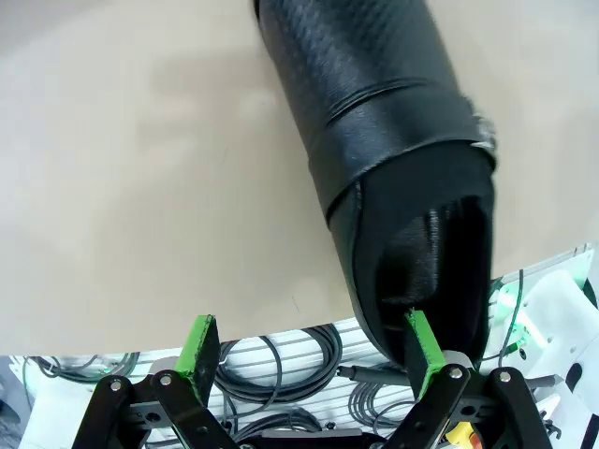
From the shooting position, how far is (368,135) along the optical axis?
0.10m

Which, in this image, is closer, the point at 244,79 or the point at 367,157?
the point at 367,157

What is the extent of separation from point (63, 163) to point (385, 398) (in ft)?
1.84

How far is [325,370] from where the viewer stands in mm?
439

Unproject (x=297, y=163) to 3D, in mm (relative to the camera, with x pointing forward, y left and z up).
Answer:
(187, 1, 36)

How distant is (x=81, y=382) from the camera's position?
0.41 m

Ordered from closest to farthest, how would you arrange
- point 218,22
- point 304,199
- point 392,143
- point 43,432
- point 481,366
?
point 392,143, point 218,22, point 304,199, point 43,432, point 481,366

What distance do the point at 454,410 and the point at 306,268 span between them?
5.75 inches

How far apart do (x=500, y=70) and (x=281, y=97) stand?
14.3 centimetres

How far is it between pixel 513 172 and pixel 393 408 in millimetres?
488

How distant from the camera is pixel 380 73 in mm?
104

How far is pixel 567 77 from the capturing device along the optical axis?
7.00 inches

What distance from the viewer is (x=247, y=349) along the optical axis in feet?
1.39

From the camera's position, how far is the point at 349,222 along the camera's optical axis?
0.11 meters

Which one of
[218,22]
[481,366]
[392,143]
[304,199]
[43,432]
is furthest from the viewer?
[481,366]

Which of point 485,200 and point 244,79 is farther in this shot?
point 244,79

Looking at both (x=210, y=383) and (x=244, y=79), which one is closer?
(x=210, y=383)

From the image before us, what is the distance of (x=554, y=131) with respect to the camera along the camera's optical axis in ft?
0.64

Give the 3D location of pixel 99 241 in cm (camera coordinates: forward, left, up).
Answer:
(19.1, 12.8, -0.9)

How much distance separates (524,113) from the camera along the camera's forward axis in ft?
0.62

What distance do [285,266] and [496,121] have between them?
0.17 m

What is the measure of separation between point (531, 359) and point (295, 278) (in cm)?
47.2

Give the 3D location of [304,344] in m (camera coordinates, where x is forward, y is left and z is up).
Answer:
(0.432, -0.007, -0.155)
